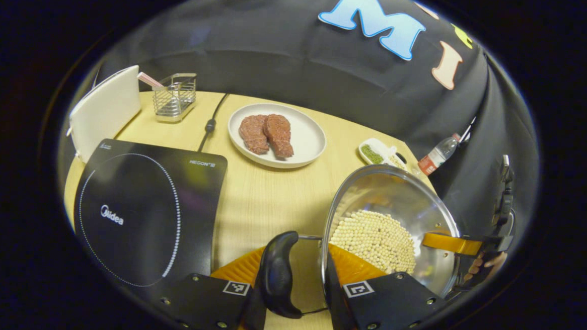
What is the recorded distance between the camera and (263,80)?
0.439 meters

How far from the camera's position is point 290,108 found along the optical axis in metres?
0.408

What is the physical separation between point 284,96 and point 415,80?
21.20 inches

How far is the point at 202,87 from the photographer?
1.371 feet

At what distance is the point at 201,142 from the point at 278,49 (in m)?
0.372

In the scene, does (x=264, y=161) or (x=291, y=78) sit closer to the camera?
(x=264, y=161)

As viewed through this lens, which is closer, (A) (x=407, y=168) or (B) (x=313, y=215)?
(B) (x=313, y=215)

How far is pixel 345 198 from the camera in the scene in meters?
0.186

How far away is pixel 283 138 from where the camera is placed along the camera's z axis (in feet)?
1.084

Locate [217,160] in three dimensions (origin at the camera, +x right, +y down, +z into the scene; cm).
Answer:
(-11.0, -0.9, 21.5)

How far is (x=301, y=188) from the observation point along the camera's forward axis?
28.7 cm

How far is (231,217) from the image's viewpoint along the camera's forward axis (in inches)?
8.23

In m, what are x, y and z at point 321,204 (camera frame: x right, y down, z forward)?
(0.050, 0.080, 0.274)

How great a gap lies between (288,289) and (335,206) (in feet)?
0.303

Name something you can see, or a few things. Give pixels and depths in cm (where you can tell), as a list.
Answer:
- white plate (309, 136): 38.7 cm
- black induction cooktop (143, 212)
- wire basket (175, 97)
- white board (105, 111)
- cable (210, 123)
- steel pot (390, 197): 22.8 cm

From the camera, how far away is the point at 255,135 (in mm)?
322

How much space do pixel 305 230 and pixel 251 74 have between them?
0.497 metres
